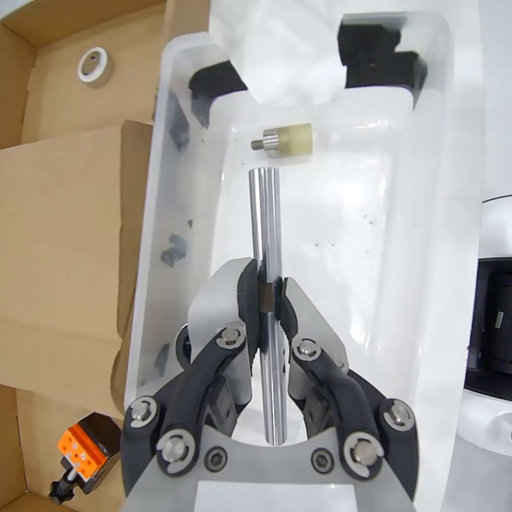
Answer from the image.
* **physical length of the small cream-and-metal cylinder @ x=287, y=140:** 6 centimetres
* **camera-to-polished steel rod @ x=266, y=222 distance:** 13 centimetres
* **the small cream-and-metal cylinder @ x=287, y=140–the polished steel rod @ x=266, y=222 distance:** 16 centimetres
